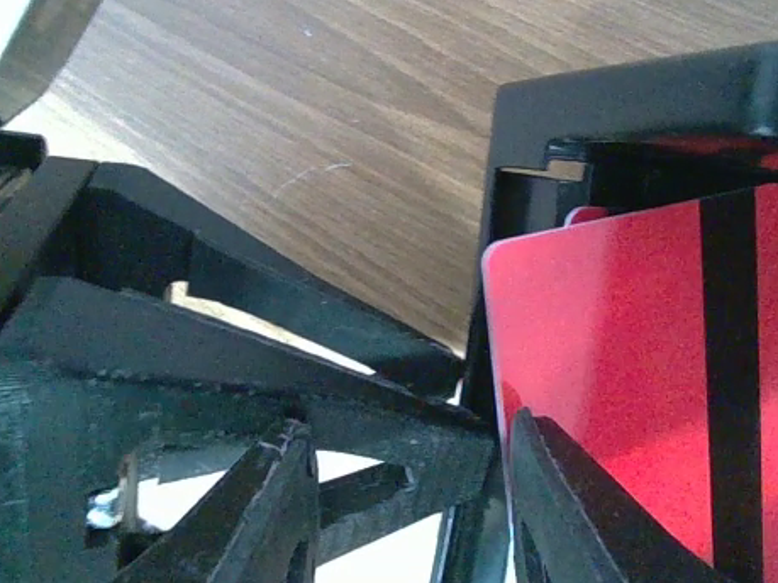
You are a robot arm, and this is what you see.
The red card at (639, 326) lies roughly 3.8 centimetres from the fingertips.
